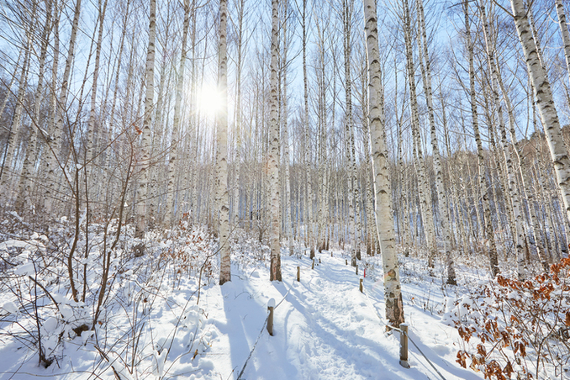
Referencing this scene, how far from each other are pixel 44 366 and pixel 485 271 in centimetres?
1234

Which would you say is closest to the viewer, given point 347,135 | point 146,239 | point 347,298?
point 347,298

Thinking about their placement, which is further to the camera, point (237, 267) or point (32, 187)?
point (32, 187)

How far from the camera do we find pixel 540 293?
2.60m

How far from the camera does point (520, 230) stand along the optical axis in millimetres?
6452

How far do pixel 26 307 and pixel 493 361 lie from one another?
550 cm

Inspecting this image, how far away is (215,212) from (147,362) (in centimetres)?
985

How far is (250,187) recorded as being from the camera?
1834cm

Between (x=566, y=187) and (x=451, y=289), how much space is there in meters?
4.07

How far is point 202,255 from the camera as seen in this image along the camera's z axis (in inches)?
203

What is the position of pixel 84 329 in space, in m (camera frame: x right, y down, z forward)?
(-2.29, 1.60, 2.63)

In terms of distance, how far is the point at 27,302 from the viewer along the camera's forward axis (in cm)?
299

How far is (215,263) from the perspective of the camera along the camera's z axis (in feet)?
23.0

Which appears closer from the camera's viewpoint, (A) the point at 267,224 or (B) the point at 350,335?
(B) the point at 350,335

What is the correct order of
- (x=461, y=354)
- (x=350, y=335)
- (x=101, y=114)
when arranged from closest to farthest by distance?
(x=461, y=354), (x=350, y=335), (x=101, y=114)

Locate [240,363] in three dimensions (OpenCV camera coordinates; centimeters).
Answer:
(-52, 205, 269)

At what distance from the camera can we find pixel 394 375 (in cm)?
271

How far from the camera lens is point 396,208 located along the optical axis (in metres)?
24.8

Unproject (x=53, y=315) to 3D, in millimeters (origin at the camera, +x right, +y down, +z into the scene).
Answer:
(-2583, 1402, 2580)

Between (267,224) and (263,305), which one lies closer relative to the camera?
(263,305)

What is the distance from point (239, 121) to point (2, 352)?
38.0ft

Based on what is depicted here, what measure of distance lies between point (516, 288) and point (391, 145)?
17986 millimetres

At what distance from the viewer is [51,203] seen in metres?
9.77
